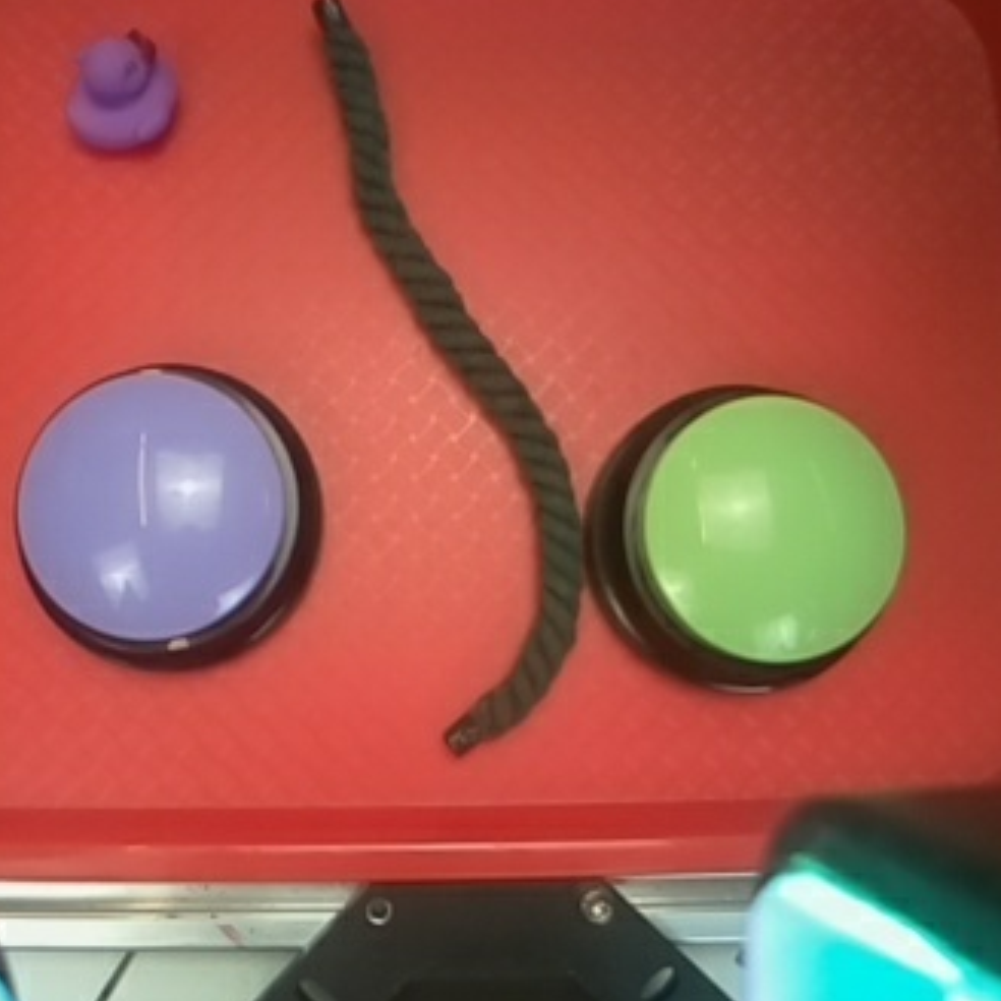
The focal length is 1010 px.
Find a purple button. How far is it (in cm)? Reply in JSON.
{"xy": [163, 511], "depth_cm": 28.1}
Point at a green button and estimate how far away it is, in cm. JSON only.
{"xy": [758, 529], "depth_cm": 28.0}
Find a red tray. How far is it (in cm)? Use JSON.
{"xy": [938, 154], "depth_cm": 31.7}
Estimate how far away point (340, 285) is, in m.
0.311
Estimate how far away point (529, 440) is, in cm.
30.5
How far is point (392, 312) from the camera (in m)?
0.311
